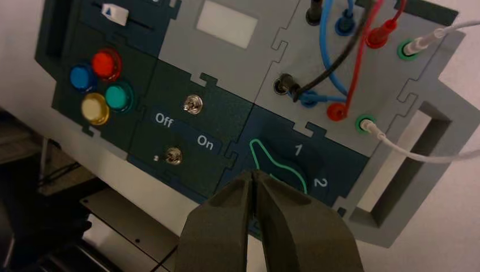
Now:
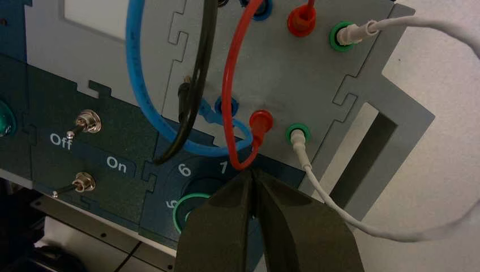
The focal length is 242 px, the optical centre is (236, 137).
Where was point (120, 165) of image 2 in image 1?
[208, 143]
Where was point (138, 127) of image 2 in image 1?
[232, 111]
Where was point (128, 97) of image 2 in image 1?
[229, 87]
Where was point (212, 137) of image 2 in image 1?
[293, 123]
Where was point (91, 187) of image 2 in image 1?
[178, 161]
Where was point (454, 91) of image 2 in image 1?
out of view
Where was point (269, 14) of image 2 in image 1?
[351, 32]
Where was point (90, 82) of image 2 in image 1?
[202, 74]
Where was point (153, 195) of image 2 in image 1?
[231, 172]
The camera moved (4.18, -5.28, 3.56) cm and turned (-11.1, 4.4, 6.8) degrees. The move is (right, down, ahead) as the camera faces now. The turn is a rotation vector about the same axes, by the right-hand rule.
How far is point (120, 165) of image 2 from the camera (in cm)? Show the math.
Same point in image 1: (208, 143)
Lens distortion: small
Without the rotation = (208, 143) rotated by (11.1, -4.4, -6.8) degrees = (187, 100)
Shift in x = 187 - 120 = 67 px
Pixels from centre = 187 - 236 = -49 px
Depth = (focal length * move right - pixels from centre * move ahead) / shift = (242 * 4.18 - (-49) * 3.56) / 67 = (1011.56 - (-174.44)) / 67 = 1186 / 67 = 17.7 cm
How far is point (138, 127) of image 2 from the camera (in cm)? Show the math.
Same point in image 1: (232, 111)
Lens distortion: small
Without the rotation = (232, 111) rotated by (11.1, -4.4, -6.8) degrees = (207, 64)
Shift in x = 207 - 138 = 69 px
Pixels from centre = 207 - 236 = -29 px
Depth = (focal length * move right - pixels from centre * move ahead) / shift = (242 * 4.18 - (-29) * 3.56) / 69 = (1011.56 - (-103.24)) / 69 = 1114.8 / 69 = 16.2 cm
